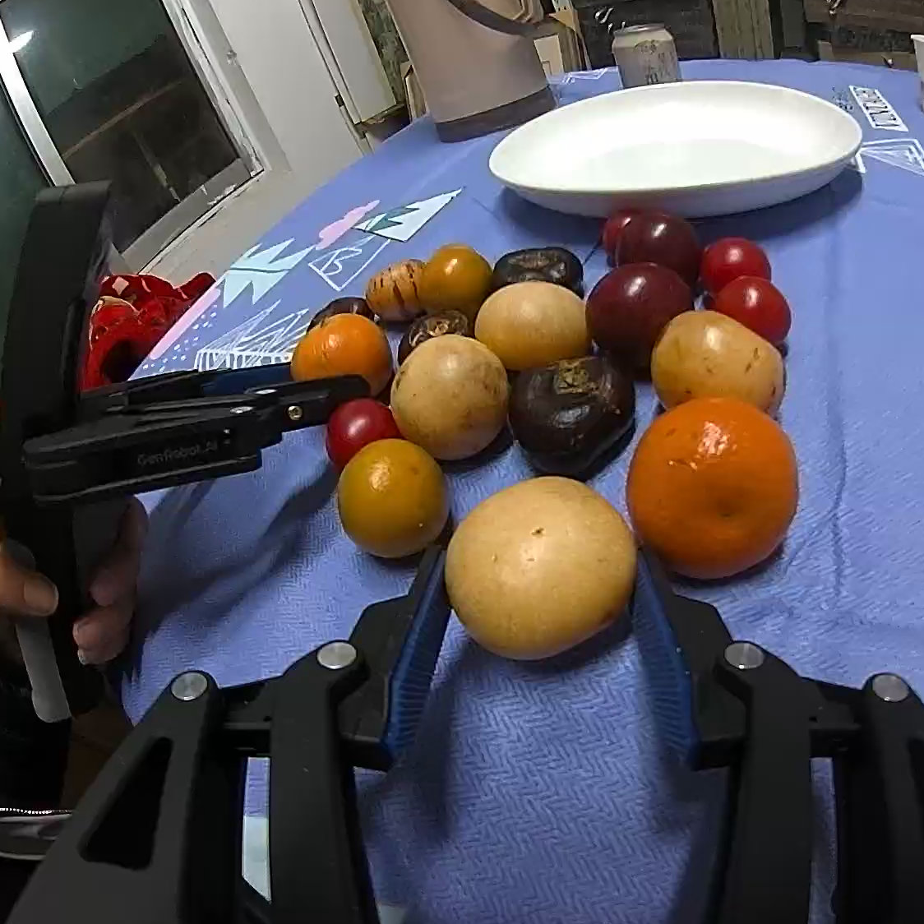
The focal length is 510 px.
**If the orange at (x=712, y=474) tows the tan round fruit at (x=543, y=556) behind it, which way is the pair heading in the image, right or left?**
Right.

**Turning the picture a quarter turn clockwise, is the orange at (x=712, y=474) then below or above the tan round fruit at (x=543, y=556)?**
Below.

